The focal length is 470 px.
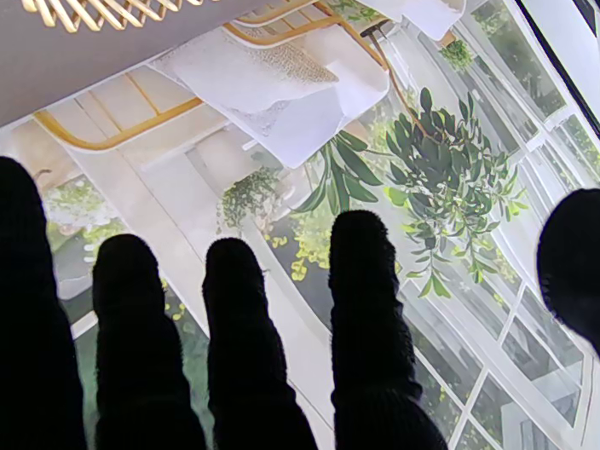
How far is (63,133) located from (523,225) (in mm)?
795

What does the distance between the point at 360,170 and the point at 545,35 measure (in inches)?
36.85

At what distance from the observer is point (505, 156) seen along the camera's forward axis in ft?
3.137

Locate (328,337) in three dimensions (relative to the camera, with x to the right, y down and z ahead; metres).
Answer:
(0.033, 0.139, 0.593)

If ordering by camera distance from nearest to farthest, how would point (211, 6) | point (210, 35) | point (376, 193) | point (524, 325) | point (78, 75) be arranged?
point (78, 75), point (211, 6), point (210, 35), point (376, 193), point (524, 325)

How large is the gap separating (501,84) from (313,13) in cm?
51.8

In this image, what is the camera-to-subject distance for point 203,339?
49.7 cm

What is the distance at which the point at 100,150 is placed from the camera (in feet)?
1.631

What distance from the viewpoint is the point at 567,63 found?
1.363 m

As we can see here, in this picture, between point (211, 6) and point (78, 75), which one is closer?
point (78, 75)

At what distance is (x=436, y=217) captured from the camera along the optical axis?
774 millimetres

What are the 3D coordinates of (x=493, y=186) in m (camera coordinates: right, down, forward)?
(0.347, -0.071, 0.898)

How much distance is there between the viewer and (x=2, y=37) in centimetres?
31.6

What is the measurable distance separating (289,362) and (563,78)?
1117 mm

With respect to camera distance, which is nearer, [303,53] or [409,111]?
[303,53]

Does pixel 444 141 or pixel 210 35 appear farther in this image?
pixel 444 141

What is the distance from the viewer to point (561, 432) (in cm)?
75.5

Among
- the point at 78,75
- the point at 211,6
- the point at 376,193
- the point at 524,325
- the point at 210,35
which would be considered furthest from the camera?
the point at 524,325

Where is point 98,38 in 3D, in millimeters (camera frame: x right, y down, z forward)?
(-192, -178, 420)

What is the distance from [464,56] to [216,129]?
2.015ft

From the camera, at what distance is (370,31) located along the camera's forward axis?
777 millimetres

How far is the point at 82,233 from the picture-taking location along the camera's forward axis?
46.4cm

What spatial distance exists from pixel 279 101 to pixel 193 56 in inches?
5.07
